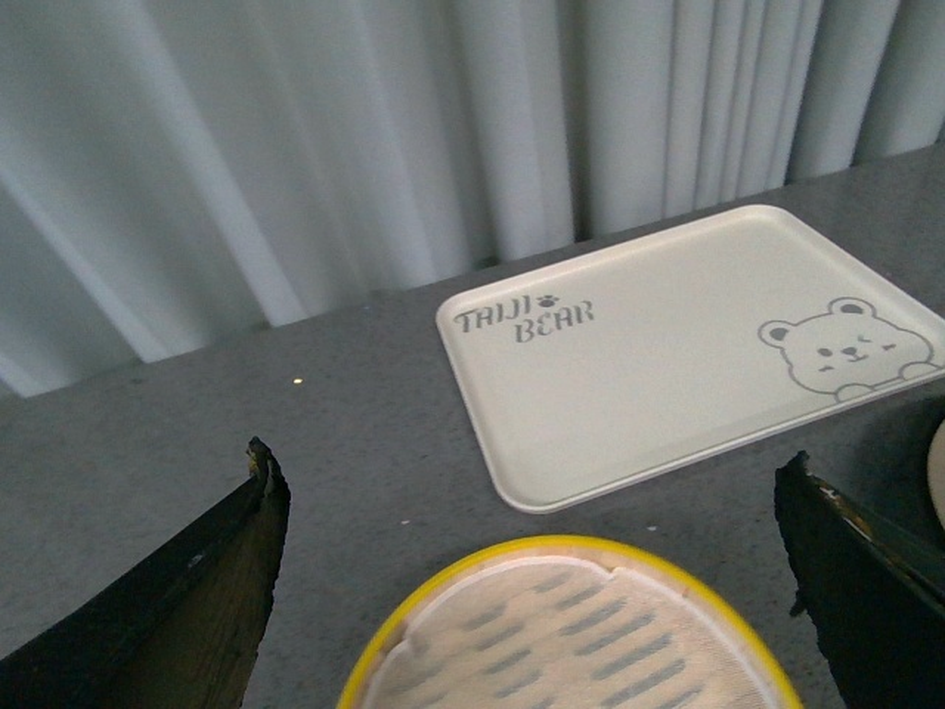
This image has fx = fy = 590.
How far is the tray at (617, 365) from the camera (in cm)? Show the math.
Physical size: about 39.3 cm
Edge pixels: (469, 415), (879, 275)
Size in the image = sqrt((879 - 469)^2 + (415 - 275)^2) = 433 px
Distance from the camera = focal length * physical size / size in the image = 590 * 39.3 / 433 = 53.5 cm
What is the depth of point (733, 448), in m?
0.422
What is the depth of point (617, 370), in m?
0.508
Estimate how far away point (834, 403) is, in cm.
44.0
